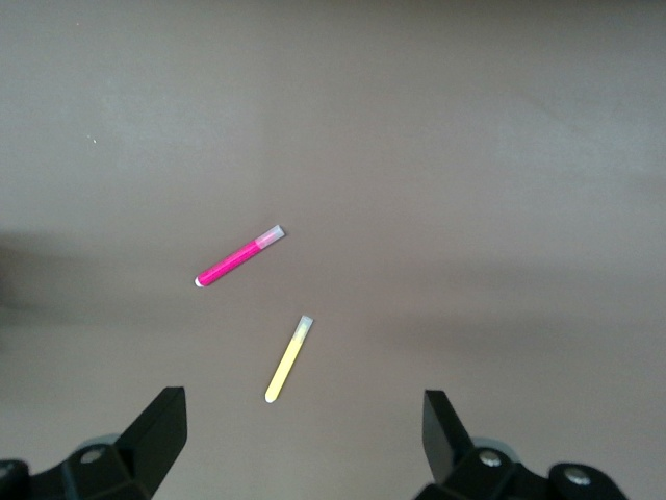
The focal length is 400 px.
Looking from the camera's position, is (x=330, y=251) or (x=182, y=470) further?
(x=182, y=470)

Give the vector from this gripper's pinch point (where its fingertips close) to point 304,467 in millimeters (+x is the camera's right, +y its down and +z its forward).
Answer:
(-35, 254, 420)

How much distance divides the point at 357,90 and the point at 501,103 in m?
0.179

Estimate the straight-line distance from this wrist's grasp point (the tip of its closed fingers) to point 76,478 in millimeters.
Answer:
85

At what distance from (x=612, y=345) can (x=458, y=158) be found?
1.109ft

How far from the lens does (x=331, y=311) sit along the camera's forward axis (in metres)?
0.543

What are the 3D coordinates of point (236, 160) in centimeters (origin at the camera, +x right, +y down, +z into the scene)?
(-12.5, -11.5, 50.9)

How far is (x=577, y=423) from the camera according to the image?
57.1cm

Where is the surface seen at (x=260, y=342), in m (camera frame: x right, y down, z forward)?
(-0.102, 0.124, 0.550)

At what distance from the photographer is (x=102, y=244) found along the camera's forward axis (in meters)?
0.527

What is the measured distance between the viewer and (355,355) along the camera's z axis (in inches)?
21.81

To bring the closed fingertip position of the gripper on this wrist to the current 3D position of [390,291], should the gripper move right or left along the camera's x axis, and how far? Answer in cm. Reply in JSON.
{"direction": "right", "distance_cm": 8.4}

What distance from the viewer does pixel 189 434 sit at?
1.886 ft

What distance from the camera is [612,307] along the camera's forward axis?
0.542 metres

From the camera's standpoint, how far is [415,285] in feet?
1.762

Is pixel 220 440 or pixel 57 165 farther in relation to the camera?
pixel 220 440

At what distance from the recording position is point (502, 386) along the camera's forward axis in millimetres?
562

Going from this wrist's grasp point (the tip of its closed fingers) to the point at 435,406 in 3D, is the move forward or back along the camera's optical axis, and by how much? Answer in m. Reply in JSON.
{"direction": "back", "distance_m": 0.030}

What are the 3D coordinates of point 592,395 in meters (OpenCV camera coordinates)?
(0.364, 0.203, 0.564)

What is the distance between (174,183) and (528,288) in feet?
1.590

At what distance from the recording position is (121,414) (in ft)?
1.867

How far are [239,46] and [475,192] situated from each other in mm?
344

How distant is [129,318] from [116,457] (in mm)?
490

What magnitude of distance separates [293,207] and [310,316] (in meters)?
0.147

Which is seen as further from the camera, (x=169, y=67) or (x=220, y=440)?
(x=220, y=440)
